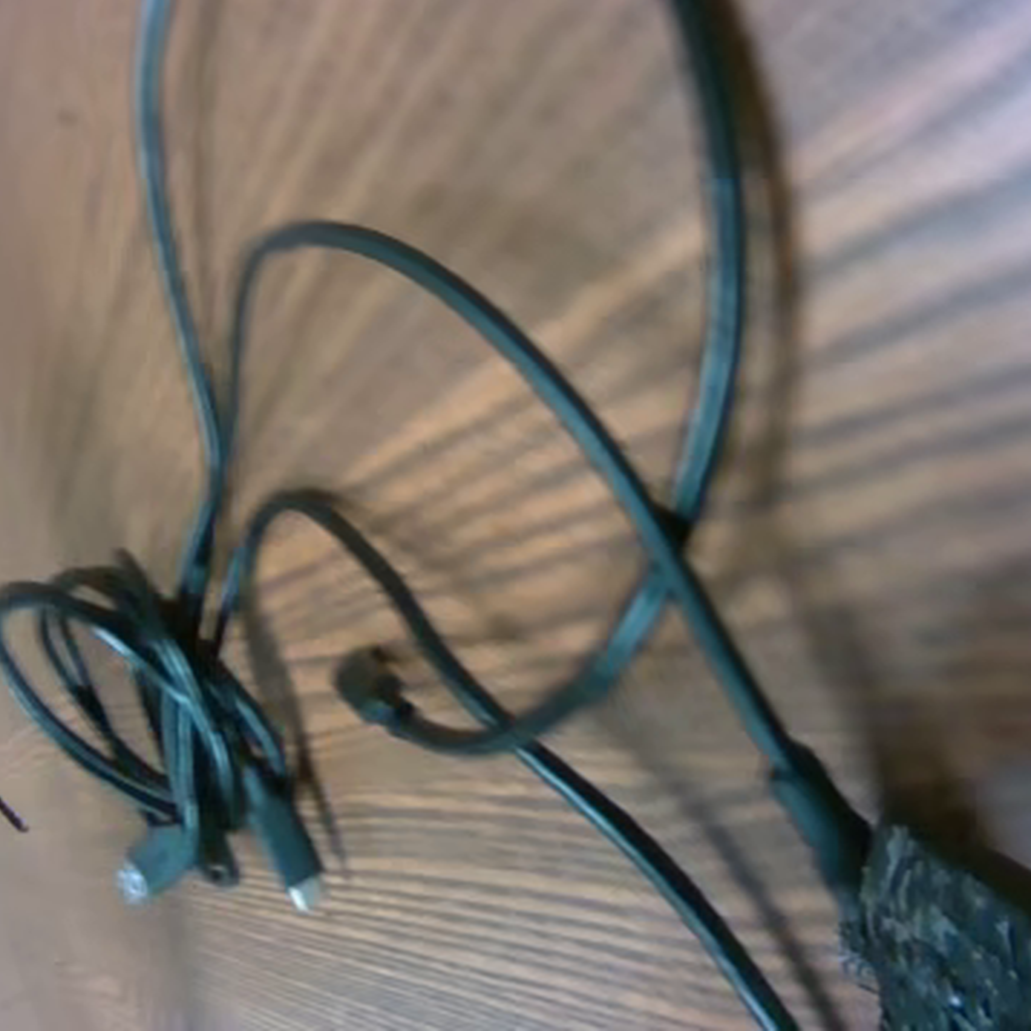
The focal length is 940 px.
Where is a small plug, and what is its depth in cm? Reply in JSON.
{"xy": [280, 830], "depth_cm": 24.1}
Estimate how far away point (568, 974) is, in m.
0.179
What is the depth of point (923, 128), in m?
0.094
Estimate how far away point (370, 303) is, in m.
0.177
